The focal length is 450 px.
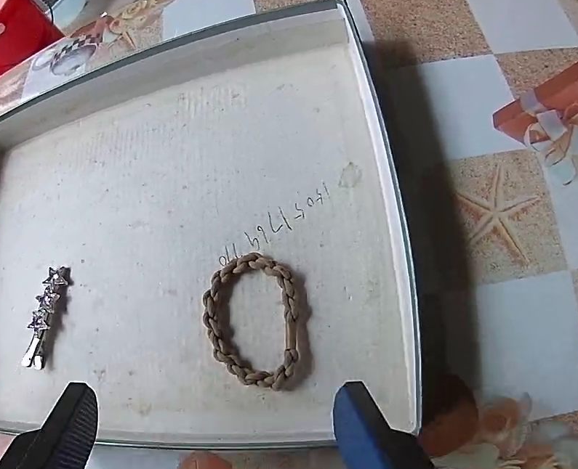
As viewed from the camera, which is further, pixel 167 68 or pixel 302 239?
pixel 167 68

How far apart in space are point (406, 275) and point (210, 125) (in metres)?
0.140

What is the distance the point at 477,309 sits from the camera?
188 mm

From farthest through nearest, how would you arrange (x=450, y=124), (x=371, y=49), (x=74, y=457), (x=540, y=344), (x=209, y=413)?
1. (x=371, y=49)
2. (x=450, y=124)
3. (x=209, y=413)
4. (x=540, y=344)
5. (x=74, y=457)

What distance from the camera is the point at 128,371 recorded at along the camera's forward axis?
0.213m

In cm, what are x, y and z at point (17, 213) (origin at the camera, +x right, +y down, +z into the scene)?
(-18.7, -1.9, 27.0)

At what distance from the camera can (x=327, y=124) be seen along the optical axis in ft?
0.753

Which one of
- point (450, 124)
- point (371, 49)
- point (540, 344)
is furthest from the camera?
point (371, 49)

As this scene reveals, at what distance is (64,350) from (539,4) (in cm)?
36.3

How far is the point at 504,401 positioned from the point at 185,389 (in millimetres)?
151

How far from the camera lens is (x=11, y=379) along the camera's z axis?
231 millimetres

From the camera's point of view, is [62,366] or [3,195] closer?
[62,366]

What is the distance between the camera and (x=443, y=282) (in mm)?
195

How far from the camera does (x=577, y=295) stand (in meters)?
0.176

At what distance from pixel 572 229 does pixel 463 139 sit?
0.071 m

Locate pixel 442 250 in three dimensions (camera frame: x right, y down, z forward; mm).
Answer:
(72, 6, 200)

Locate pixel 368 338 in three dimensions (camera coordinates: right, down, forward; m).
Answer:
(0.036, 0.045, 0.192)

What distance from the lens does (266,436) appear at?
186 mm

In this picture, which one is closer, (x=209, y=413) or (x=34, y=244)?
(x=209, y=413)

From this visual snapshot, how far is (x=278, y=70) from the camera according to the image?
0.819ft

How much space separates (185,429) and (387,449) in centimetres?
14.2

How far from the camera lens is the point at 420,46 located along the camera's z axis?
237 millimetres

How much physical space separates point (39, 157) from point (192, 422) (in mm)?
214
